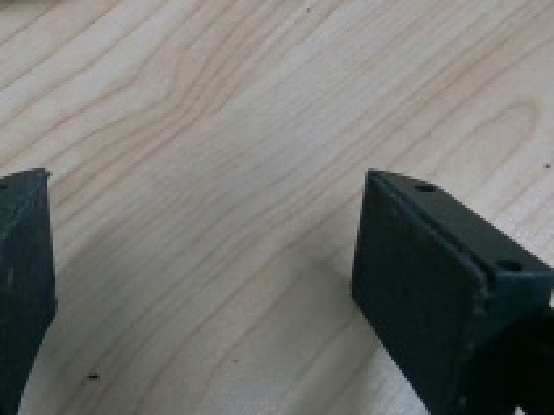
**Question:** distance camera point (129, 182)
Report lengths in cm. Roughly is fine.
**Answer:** 11 centimeters.

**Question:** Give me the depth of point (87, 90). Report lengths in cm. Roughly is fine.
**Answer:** 12 centimeters.

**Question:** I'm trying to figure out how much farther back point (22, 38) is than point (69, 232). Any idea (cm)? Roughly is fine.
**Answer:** 2 centimeters.

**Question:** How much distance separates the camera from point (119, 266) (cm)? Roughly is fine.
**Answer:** 11 centimeters.

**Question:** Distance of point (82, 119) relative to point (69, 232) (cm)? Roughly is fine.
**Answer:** 3 centimeters.

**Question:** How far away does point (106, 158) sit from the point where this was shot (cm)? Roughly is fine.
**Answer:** 12 centimeters.

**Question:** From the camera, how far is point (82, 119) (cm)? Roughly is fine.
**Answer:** 12 centimeters.

